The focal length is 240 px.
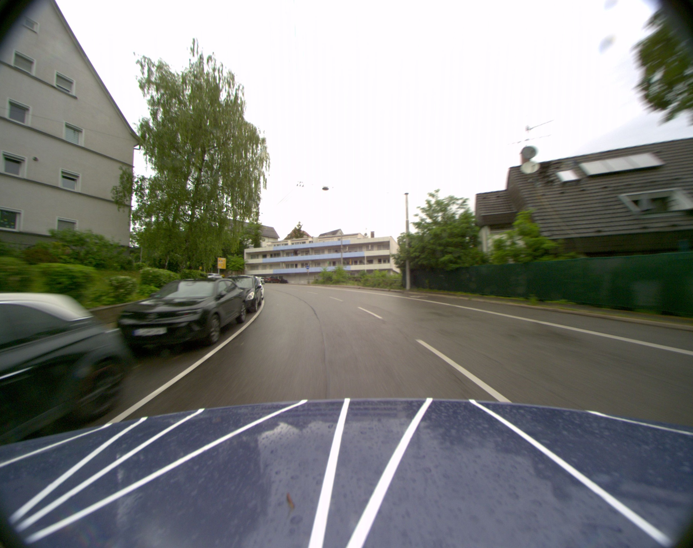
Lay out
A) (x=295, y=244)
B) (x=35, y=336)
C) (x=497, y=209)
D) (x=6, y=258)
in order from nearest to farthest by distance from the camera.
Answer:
(x=35, y=336), (x=6, y=258), (x=497, y=209), (x=295, y=244)

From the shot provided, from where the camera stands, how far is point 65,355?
2515 millimetres

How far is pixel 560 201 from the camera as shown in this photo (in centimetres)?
1319

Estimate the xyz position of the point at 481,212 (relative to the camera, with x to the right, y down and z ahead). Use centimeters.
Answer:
(925, -444, 1688)

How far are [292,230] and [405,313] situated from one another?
7333cm

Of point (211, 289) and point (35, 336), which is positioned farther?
point (211, 289)

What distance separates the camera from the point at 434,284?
1843 cm

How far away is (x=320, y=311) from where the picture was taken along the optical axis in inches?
438

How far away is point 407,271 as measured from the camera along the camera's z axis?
20752mm

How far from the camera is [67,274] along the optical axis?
615 centimetres

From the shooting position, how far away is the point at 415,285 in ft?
67.5

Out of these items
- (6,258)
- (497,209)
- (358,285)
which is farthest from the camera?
(358,285)

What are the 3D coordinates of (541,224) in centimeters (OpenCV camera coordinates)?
(993, -267, 1248)

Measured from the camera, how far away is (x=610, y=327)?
677cm

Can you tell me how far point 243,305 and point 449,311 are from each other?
797cm

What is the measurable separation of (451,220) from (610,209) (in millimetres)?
7909

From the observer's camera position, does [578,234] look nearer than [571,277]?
No

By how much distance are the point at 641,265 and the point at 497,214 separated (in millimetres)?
9260

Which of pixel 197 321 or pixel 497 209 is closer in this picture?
pixel 197 321

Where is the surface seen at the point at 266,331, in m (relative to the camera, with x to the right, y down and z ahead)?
(-2.48, 1.67, 7.42)

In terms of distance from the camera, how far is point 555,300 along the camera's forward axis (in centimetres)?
1022

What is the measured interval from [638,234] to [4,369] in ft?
57.8

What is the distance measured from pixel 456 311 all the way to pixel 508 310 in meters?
1.99
